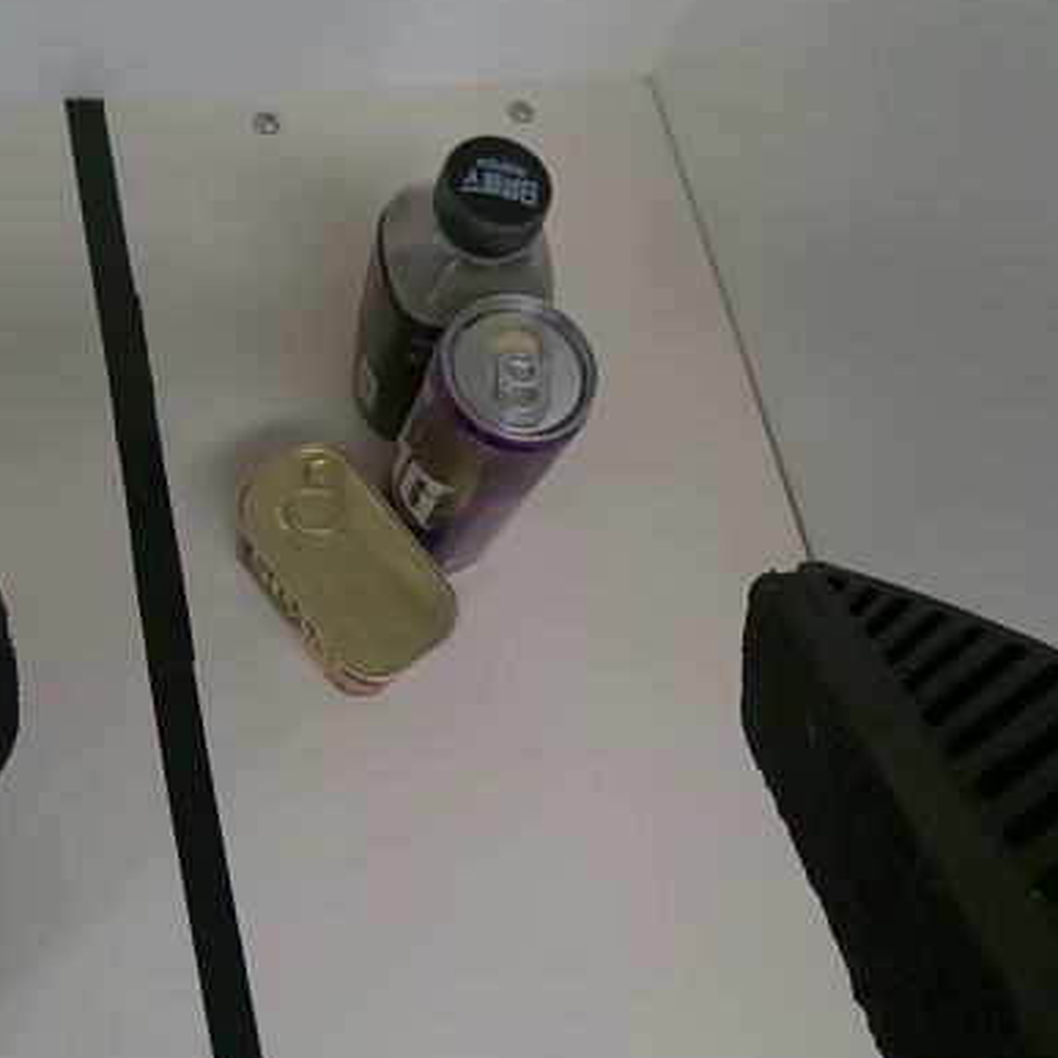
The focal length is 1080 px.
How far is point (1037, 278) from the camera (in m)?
0.392
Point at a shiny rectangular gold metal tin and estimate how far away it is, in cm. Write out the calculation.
Position in the image: (360, 587)
Edge pixels: (263, 464), (413, 663)
Apparent size = sqrt((413 - 263)**2 + (663 - 464)**2) = 249 px
True size ~ 10.2 cm
Depth = focal length * true size / apparent size = 1080 * 10.2 / 249 = 44.2 cm
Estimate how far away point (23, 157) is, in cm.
52.0
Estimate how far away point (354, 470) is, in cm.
45.0
